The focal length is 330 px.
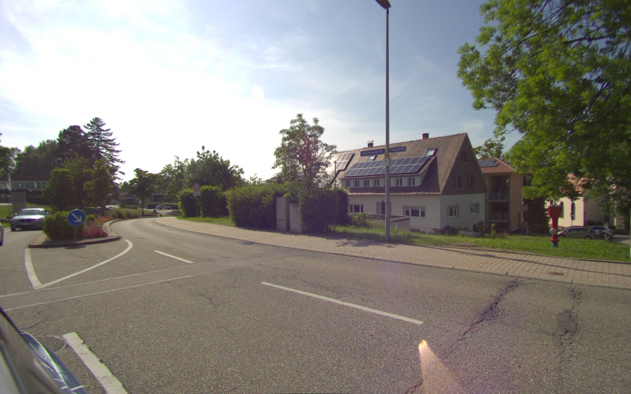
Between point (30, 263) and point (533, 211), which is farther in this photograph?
point (533, 211)

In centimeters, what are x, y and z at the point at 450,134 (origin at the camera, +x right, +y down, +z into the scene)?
(1576, -667, 3685)

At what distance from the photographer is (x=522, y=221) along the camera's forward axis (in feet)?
176

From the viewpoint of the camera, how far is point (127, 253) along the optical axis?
9871 mm

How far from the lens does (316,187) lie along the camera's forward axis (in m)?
14.5

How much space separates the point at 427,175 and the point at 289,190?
2420 cm

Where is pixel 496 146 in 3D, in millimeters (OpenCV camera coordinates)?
(41756, -10784, 73497)

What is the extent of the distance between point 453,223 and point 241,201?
25.3 m

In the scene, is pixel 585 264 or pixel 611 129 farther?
pixel 611 129

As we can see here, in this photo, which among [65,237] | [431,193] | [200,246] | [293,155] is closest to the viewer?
[200,246]

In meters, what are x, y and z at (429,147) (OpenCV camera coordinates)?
(13.75, -5.45, 37.84)

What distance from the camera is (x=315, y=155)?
572 inches

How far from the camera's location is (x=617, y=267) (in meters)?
6.20

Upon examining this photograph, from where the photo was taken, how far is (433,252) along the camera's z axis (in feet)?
27.7

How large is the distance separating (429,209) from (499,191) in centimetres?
2553

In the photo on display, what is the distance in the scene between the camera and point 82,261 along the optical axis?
8.59m

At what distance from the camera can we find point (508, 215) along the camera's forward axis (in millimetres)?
55222

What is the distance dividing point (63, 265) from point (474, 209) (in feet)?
128

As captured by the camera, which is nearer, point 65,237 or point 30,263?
point 30,263

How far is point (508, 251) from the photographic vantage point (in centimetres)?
811

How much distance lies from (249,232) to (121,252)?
19.1 feet

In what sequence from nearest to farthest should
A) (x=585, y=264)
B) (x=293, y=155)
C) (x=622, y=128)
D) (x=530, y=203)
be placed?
1. (x=585, y=264)
2. (x=622, y=128)
3. (x=293, y=155)
4. (x=530, y=203)

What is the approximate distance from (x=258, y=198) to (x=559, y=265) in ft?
39.4
